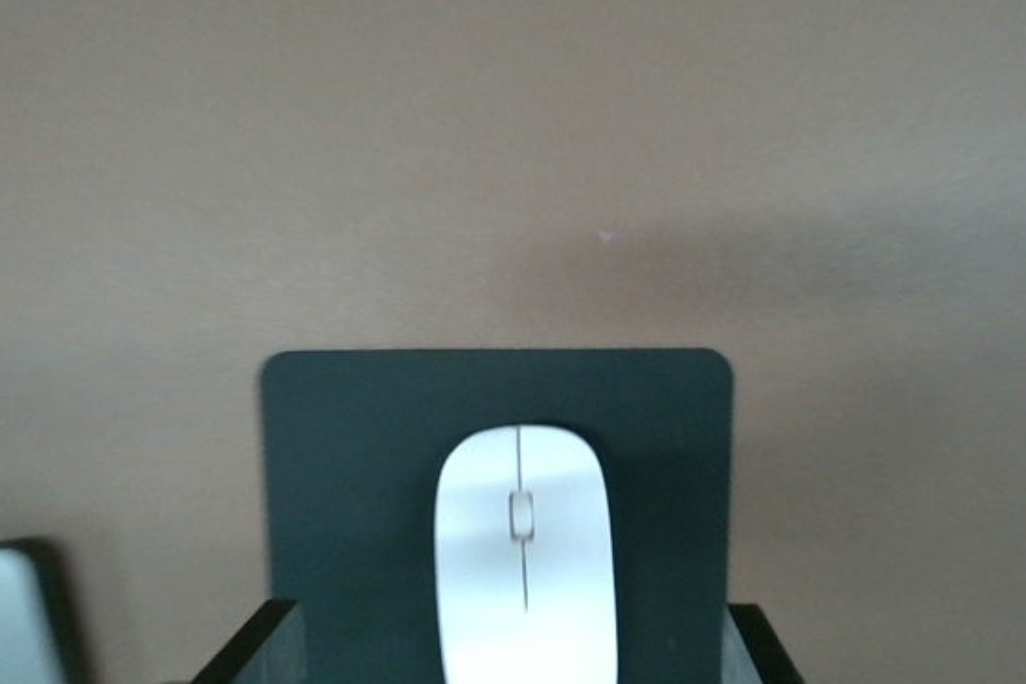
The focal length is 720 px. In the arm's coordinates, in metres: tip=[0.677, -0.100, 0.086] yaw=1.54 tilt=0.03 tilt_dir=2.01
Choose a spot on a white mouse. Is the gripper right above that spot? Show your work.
White mouse: pixel (521, 521)
Where the gripper would land: (519, 551)
Error right in the picture ≈ 0.001 m
Error up in the picture ≈ 0.010 m
Picture right, in the arm's axes = (cos(yaw), sin(yaw)) = (cos(1.54), sin(1.54)) = (0.031, 1.000)
Picture up, in the arm's axes = (-sin(yaw), cos(yaw)) = (-1.000, 0.031)
Move = error right * picture right + error up * picture up = 0.001 * (0.031, 1.000) + 0.010 * (-1.000, 0.031) = (-0.010, 0.001) m
Target = tip + move = (0.677, -0.100) + (-0.010, 0.001) = (0.667, -0.099) m
Distance to move = sqrt((-0.010)^2 + 0.001^2) = 0.010 m
Lined up (within 0.02 m)? 0.010 < 0.02, so yes
